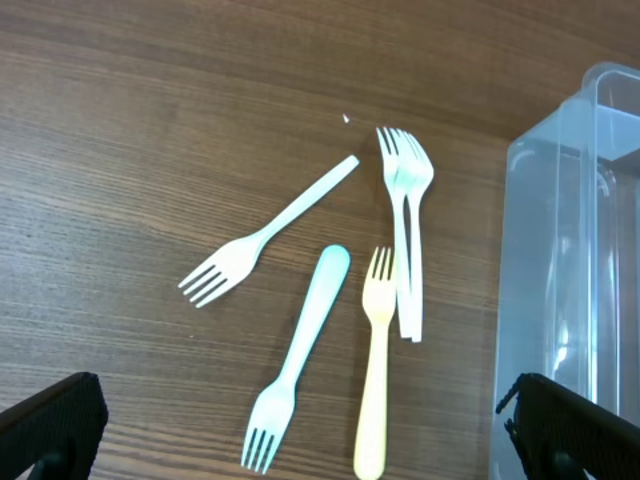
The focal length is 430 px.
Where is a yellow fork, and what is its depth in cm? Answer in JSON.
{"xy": [380, 284], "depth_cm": 32.0}
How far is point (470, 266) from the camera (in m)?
0.34
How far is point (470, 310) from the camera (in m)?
0.34
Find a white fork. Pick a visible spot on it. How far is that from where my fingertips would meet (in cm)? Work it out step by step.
Where the fingertips would meet: pixel (307, 394), depth ≈ 9.5 cm
White fork: pixel (223, 271), depth ≈ 29.8 cm
Ahead = object depth − fingertip depth = 29.8 − 9.5 = 20.3 cm
Right of the fingertips ≈ -6.0 cm
Down from the fingertips ≈ -1.3 cm
Straight-line distance = √(ahead² + right² + down²) = √(20.3² + (-6.0)² + (-1.3)²) = 21.2 cm
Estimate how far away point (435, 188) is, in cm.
35.3
